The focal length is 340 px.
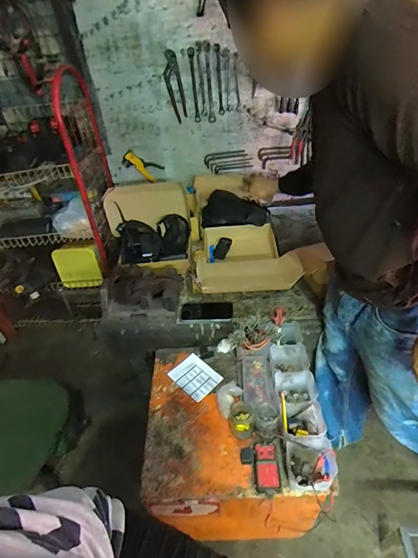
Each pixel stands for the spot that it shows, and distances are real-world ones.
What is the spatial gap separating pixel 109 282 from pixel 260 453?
70.2 centimetres

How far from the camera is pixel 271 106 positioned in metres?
1.280

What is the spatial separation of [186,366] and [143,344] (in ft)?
0.639

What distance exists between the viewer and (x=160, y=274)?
114.0 cm

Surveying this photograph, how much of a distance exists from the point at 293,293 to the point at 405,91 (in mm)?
784

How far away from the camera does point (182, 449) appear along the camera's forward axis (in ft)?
2.952

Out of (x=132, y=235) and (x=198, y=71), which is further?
(x=132, y=235)

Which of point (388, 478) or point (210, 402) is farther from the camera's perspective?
point (388, 478)

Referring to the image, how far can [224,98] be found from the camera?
1.256 m

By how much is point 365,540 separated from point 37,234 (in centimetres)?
161.8

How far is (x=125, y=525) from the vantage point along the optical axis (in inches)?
12.05

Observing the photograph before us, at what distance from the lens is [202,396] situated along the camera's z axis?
1.010 meters

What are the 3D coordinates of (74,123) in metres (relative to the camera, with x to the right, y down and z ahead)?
(-0.492, -0.567, 1.250)

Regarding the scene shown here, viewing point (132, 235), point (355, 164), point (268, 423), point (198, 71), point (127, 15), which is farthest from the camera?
point (132, 235)

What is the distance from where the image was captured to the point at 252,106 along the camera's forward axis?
4.196 ft

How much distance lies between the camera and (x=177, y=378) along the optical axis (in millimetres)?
1063

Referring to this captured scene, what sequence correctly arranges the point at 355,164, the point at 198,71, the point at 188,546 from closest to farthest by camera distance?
the point at 188,546 < the point at 355,164 < the point at 198,71

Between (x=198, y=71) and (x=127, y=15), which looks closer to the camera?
(x=127, y=15)

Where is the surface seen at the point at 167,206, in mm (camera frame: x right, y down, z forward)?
(-160, -282, 1325)

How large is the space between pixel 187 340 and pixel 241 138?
32.49 inches

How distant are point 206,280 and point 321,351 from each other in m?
0.438

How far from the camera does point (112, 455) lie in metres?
1.323

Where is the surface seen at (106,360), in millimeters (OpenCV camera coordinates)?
(-515, 409, 1713)
